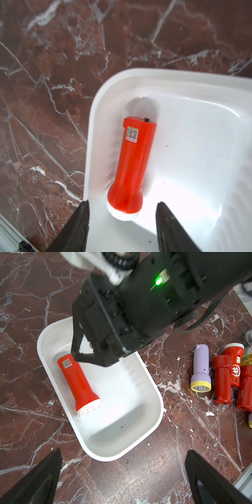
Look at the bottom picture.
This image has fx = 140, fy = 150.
In the left-right direction, the white storage box at [119, 426] is displaced from the claw by 9 millimeters to the left.
Along the camera's viewing axis, the white storage box at [119, 426] is 300 millimeters out.
